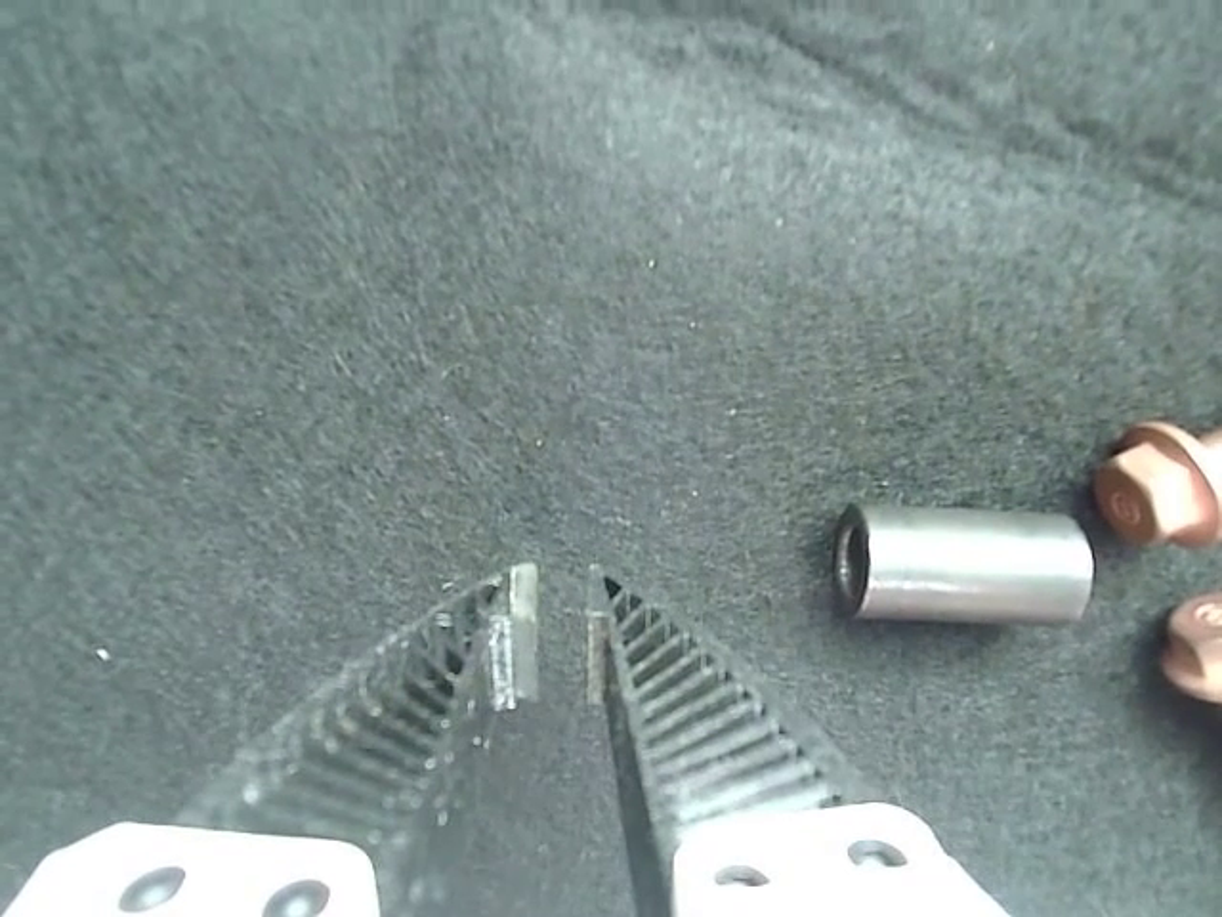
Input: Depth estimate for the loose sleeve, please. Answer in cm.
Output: approx. 11.8cm
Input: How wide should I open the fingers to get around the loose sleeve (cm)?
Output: approx. 1.6cm
